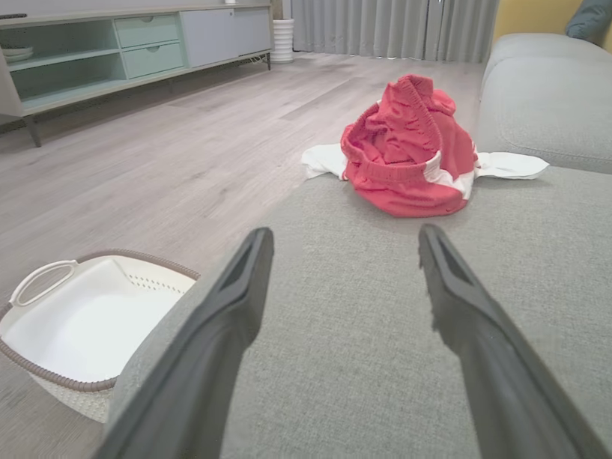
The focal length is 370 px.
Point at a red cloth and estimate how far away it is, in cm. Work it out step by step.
Location: (406, 132)
Opposite edges: (371, 201), (453, 117)
Size in the image = √((453 - 371)² + (201 - 117)²) = 117 px
Actual size ≈ 12.7 cm
Depth = focal length × actual size / size in the image = 370 × 12.7 / 117 = 40.2 cm
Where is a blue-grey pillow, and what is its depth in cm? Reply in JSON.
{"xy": [589, 22], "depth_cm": 203.6}
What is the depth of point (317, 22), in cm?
390.5
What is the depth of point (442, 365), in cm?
23.3
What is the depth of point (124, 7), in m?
2.12
